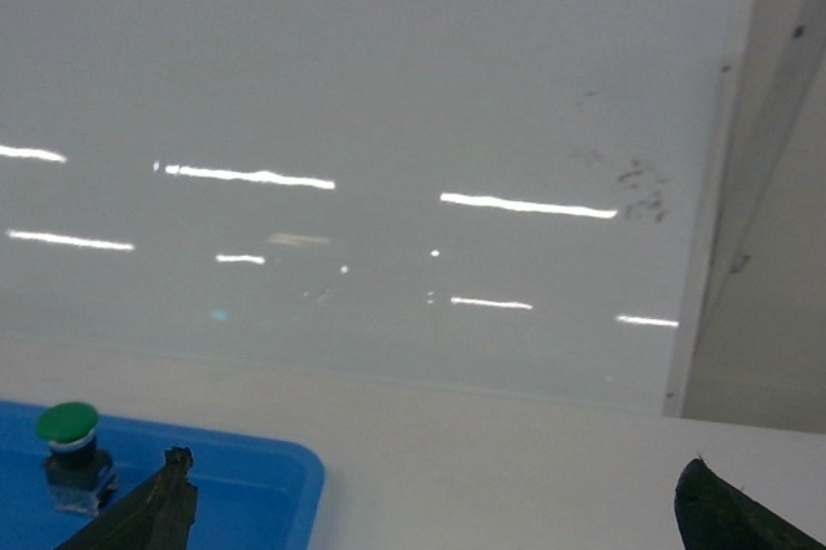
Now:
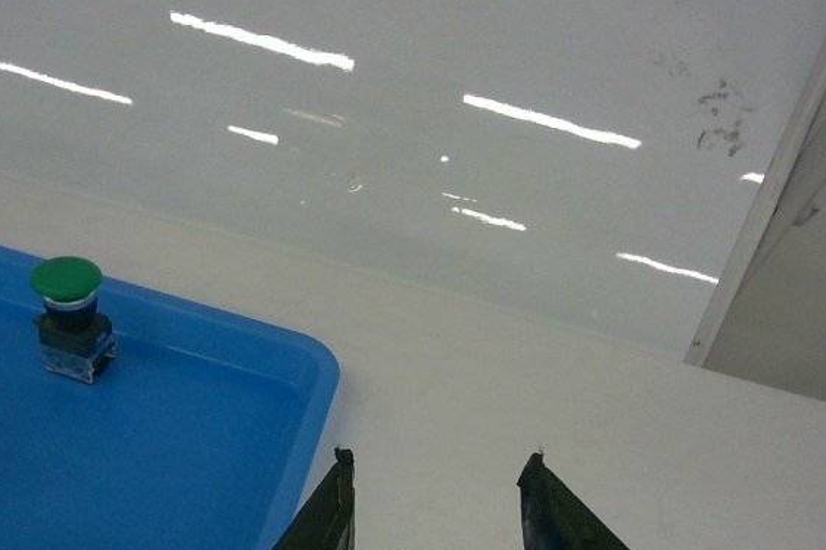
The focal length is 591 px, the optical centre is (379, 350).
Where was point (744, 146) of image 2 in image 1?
[668, 212]
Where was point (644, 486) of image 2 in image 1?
[635, 540]
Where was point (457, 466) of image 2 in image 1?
[448, 547]
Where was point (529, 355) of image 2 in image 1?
[509, 429]
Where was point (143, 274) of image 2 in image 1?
[141, 407]
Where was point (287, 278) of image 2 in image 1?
[274, 392]
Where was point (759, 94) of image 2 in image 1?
[670, 167]
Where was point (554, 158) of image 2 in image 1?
[500, 248]
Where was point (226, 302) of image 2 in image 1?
[218, 422]
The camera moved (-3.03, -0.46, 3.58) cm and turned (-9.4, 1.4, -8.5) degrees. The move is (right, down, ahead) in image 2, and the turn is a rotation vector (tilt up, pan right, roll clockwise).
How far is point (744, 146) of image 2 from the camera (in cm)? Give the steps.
In image 1: (668, 212)
Lens distortion: small
Without the rotation = (668, 212) rotated by (9.4, -1.4, 8.5) degrees = (689, 153)
Shift in x = 689 - 744 = -55 px
Pixels from centre = 689 - 379 = 310 px
Depth = (focal length · move right - pixels from centre · move ahead) / shift = (591 · (-3.03) - 310 · 3.58) / (-55) = (-1790.73 - 1109.8) / (-55) = -2900.53 / (-55) = 52.7 cm
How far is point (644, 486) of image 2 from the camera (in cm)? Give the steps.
In image 1: (635, 540)
Lens distortion: small
Without the rotation = (635, 540) rotated by (9.4, -1.4, 8.5) degrees = (586, 469)
Shift in x = 586 - 644 = -58 px
Pixels from centre = 586 - 379 = 207 px
Depth = (focal length · move right - pixels from centre · move ahead) / shift = (591 · (-3.03) - 207 · 3.58) / (-58) = (-1790.73 - 741.06) / (-58) = -2531.79 / (-58) = 43.7 cm
